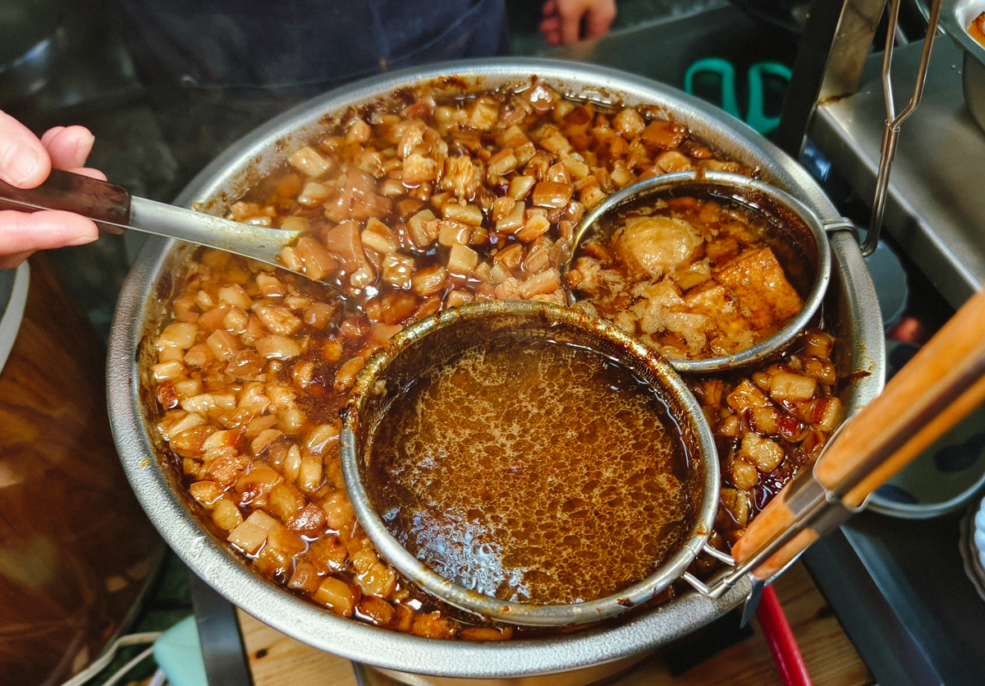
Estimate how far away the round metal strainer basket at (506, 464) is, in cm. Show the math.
Edge pixels: (340, 459), (718, 459)
Actual span ≈ 20.0 cm
Apparent span = 718 - 340 = 378 px
Focal length ≈ 960 px
Depth = focal length × actual span / apparent span = 960 × 20.0 / 378 = 50.8 cm
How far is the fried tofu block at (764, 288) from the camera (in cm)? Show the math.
Edge pixels: (738, 256), (786, 320)
Actual span ≈ 4.8 cm
Apparent span = √((786 - 738)² + (320 - 256)²) = 80 px
Depth = focal length × actual span / apparent span = 960 × 4.8 / 80 = 57.6 cm
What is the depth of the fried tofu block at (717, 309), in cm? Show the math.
Edge pixels: (697, 286), (740, 331)
Actual span ≈ 3.7 cm
Apparent span = √((740 - 697)² + (331 - 286)²) = 62 px
Depth = focal length × actual span / apparent span = 960 × 3.7 / 62 = 57.3 cm
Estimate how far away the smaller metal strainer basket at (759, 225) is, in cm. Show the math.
Edge pixels: (572, 255), (831, 255)
Actual span ≈ 15.9 cm
Apparent span = 831 - 572 = 259 px
Depth = focal length × actual span / apparent span = 960 × 15.9 / 259 = 58.9 cm
